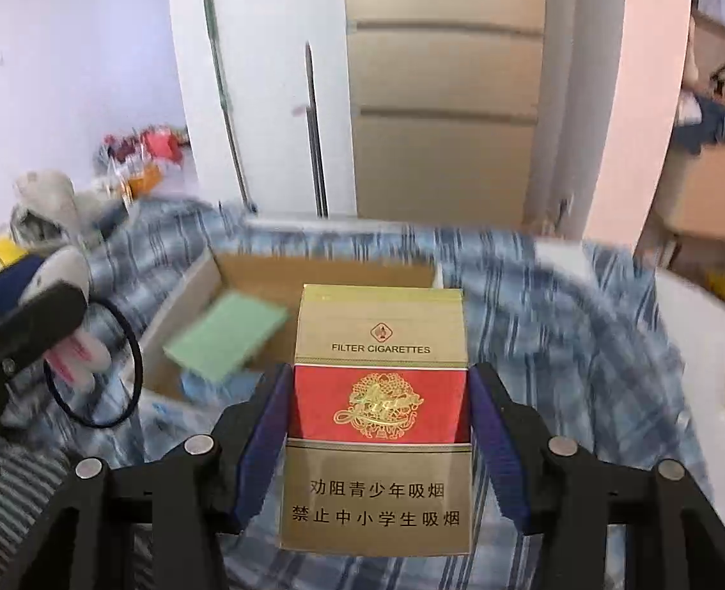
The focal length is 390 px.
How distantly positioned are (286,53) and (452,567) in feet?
5.494

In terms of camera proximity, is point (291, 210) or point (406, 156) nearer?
point (406, 156)

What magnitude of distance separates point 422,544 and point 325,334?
0.239 feet

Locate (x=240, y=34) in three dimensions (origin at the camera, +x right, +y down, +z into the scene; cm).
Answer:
(-52.7, -107.6, 132.7)

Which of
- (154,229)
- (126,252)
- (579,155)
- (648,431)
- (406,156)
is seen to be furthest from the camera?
(579,155)

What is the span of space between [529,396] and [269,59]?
1610 mm

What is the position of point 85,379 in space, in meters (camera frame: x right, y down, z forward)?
(-0.108, 0.035, 0.123)

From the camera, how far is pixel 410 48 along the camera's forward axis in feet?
2.834

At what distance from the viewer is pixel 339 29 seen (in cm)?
126.6

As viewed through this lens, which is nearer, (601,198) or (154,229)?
(154,229)

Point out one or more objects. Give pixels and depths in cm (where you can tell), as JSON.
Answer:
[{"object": "blue plaid shirt", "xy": [569, 353], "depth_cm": 31.6}, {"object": "green card", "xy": [227, 337], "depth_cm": 31.1}, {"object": "box", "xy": [250, 283], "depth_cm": 41.0}, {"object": "striped cloth", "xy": [26, 487]}]

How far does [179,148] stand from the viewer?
2765 mm

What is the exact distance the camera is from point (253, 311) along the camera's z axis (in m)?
0.336

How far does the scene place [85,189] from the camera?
89.19 inches

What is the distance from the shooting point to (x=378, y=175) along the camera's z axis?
1123 mm

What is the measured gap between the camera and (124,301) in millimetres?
369

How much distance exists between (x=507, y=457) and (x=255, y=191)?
1.920 metres

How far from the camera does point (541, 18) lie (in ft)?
2.405
